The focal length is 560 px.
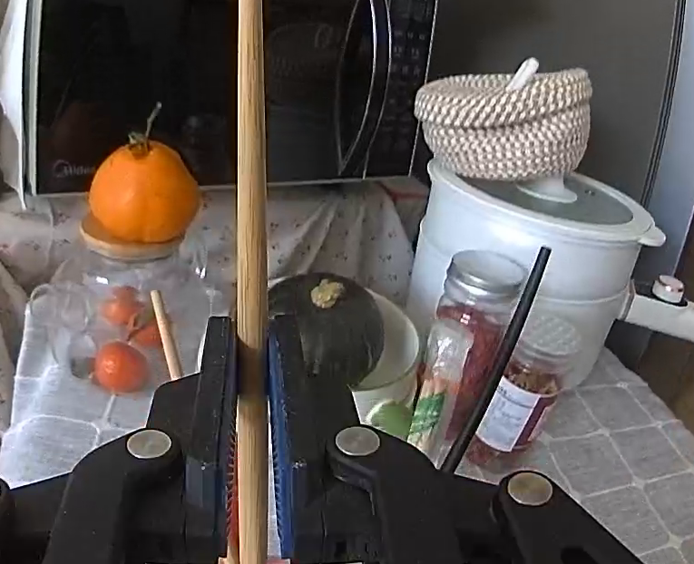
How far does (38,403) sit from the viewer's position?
376mm

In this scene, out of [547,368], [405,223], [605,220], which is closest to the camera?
[547,368]

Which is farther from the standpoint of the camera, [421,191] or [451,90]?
[421,191]

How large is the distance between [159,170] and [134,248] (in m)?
0.060

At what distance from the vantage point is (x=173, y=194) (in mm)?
366

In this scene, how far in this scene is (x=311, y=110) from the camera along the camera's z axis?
580mm

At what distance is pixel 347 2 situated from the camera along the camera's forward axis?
53.4cm

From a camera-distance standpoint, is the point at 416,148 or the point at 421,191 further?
the point at 421,191

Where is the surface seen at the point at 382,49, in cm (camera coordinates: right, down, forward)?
(4.5, -25.6, 58.3)

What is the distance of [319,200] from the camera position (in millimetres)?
678

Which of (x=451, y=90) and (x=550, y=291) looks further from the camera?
(x=451, y=90)

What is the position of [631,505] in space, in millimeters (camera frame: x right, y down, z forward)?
(238, 189, 390)

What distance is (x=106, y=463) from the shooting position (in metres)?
0.071

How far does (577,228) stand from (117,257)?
1.157 ft

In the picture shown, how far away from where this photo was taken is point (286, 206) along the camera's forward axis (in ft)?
2.136

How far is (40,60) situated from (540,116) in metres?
0.419

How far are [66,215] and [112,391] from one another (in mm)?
192

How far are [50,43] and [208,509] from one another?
43.7 cm

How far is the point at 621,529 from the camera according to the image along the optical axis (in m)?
0.367

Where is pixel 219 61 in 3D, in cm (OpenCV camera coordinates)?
(-11.8, -20.7, 48.4)

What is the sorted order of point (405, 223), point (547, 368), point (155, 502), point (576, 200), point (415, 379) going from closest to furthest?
point (155, 502) < point (547, 368) < point (415, 379) < point (576, 200) < point (405, 223)

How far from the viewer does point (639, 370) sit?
67.7 cm

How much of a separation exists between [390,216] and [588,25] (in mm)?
377
